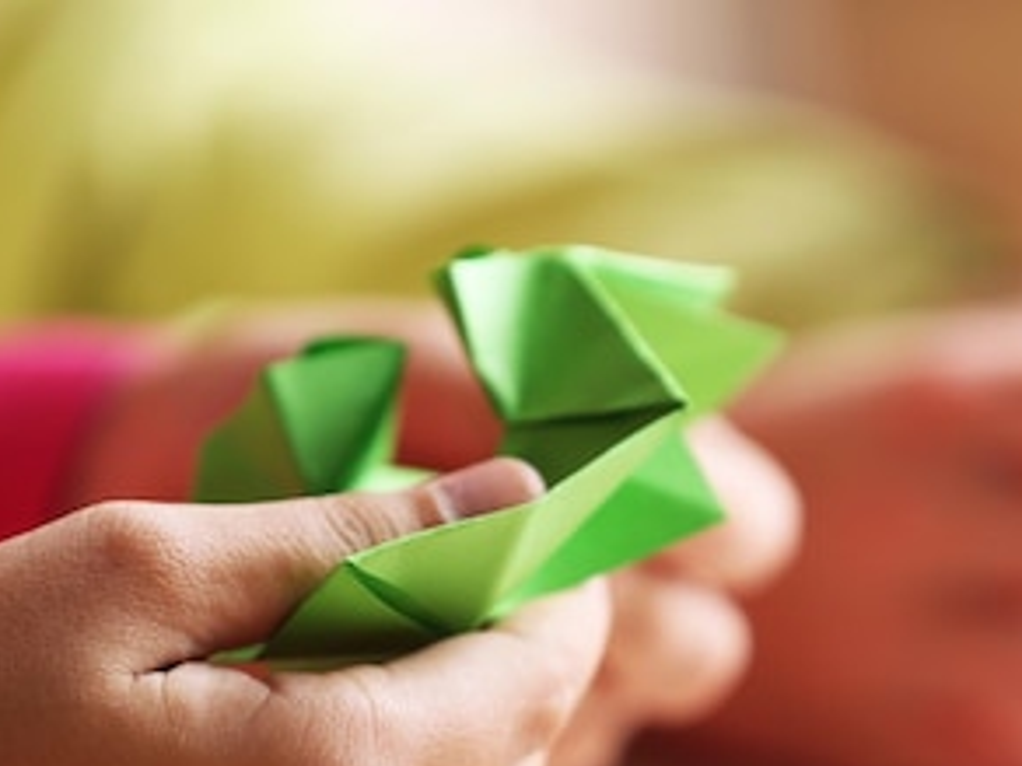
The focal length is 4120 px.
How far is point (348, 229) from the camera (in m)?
0.904
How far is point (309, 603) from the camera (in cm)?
51.1
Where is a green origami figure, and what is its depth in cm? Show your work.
Location: (554, 410)
Opposite edges: (253, 655), (764, 327)
Size in pixels = √((764 − 253)² + (655 − 327)²) = 607 px
Real size ≈ 8.0 cm
Depth = focal length × real size ÷ size in pixels = 4120 × 8.0 ÷ 607 = 54.3 cm
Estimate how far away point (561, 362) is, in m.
0.546
